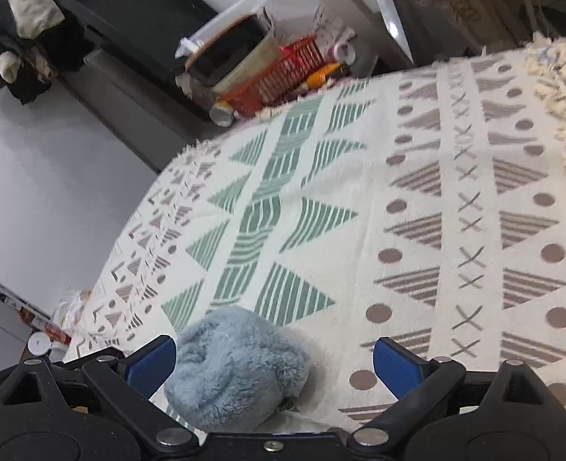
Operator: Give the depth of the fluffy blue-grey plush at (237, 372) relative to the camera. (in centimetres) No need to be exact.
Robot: The estimated depth of the fluffy blue-grey plush at (237, 372) from the camera is 17 centimetres.
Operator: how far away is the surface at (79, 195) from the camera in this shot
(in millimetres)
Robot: The surface at (79, 195) appears at a camera distance of 1361 millimetres.
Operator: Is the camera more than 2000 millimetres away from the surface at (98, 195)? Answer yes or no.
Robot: No.
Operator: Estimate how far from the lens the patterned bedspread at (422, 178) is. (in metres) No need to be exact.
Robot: From where the picture was taken, the patterned bedspread at (422, 178) is about 0.26 metres away.
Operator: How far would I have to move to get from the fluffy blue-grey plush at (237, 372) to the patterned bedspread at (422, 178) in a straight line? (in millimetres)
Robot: The fluffy blue-grey plush at (237, 372) and the patterned bedspread at (422, 178) are 206 millimetres apart.
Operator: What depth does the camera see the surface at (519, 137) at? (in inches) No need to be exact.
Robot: The surface at (519, 137) is at a depth of 9 inches.
